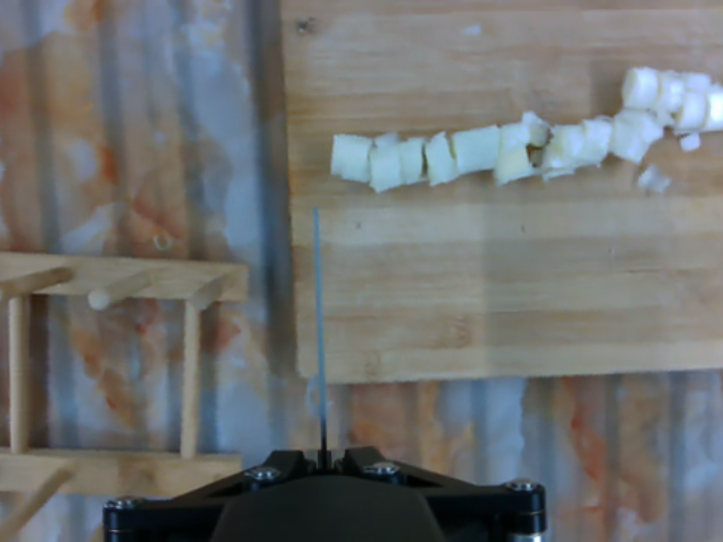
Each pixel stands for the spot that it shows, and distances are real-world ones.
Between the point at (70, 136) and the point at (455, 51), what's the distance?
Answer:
21.7 centimeters
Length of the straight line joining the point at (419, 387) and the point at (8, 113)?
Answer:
28.1 centimeters
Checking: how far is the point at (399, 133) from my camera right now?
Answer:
37.3 centimeters
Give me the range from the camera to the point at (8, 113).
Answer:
37.1 centimeters
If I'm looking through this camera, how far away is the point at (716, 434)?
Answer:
42.5 centimeters
